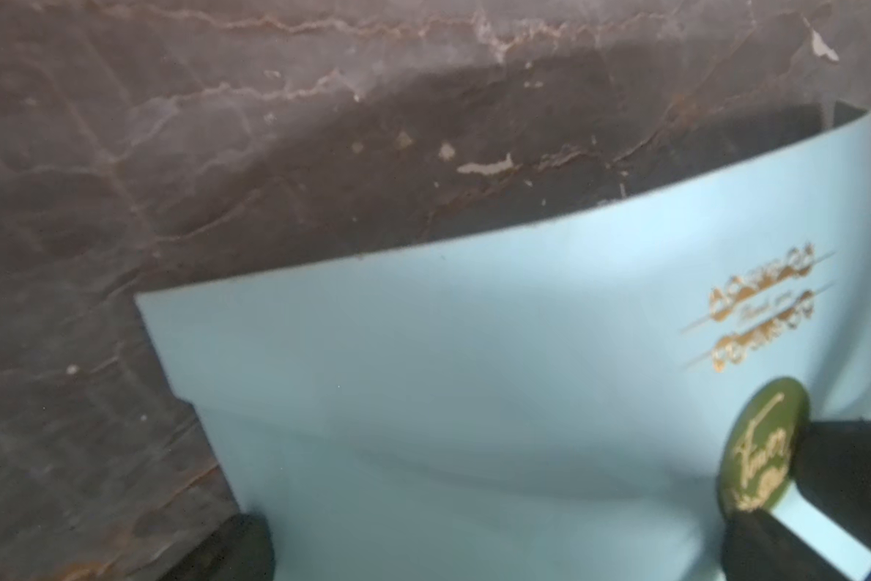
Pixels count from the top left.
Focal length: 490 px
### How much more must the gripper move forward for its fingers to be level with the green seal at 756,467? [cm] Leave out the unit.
1.0

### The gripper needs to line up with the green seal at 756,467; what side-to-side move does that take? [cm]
right 5.4

